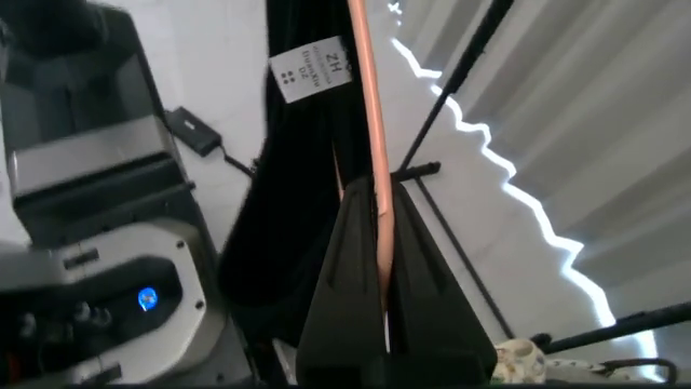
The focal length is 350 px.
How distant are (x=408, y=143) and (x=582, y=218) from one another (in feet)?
2.273

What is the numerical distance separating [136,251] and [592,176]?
133.2cm

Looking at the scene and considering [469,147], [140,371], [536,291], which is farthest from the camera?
[469,147]

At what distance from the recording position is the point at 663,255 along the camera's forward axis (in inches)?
39.82

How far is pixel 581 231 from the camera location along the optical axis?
4.068 feet

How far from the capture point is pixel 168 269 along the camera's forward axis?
1.073ft

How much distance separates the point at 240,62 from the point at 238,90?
0.562 feet

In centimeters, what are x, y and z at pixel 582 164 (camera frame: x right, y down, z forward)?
(81.6, -10.2, 118.4)

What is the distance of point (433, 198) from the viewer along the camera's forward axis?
1356 mm

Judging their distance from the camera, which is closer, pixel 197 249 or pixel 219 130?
pixel 197 249

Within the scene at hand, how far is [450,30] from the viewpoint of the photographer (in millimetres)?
1541

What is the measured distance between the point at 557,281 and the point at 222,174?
4.085ft

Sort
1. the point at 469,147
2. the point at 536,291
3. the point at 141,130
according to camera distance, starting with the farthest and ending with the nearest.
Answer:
1. the point at 469,147
2. the point at 536,291
3. the point at 141,130

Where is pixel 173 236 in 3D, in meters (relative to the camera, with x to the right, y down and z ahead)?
(-0.164, 0.040, 0.334)

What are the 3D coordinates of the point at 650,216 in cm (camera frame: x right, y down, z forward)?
(91.5, 6.6, 102.9)

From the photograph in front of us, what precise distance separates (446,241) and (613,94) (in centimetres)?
68.6

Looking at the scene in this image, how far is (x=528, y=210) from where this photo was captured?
137.6 cm

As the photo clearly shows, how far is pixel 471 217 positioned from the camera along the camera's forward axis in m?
1.328

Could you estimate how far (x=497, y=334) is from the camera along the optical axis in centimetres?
111.4

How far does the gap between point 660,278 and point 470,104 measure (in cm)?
90.4

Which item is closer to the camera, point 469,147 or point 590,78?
point 590,78

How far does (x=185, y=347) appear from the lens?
0.289 metres

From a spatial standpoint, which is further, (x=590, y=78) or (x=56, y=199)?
(x=590, y=78)
